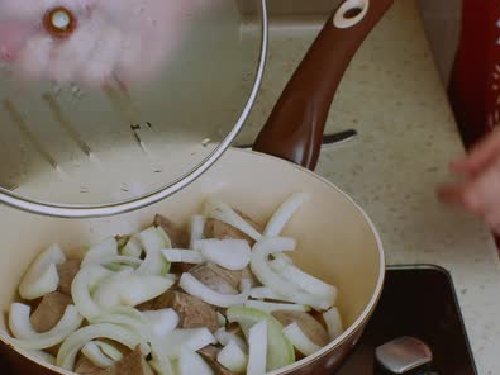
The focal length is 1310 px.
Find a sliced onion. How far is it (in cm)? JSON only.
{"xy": [93, 335], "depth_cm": 77.4}
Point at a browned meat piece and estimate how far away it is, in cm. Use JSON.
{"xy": [120, 370], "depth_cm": 75.0}
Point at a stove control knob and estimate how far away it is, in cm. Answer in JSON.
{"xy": [403, 368], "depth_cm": 79.8}
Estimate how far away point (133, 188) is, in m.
0.802
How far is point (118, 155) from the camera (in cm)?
79.9
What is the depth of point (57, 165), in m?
0.793
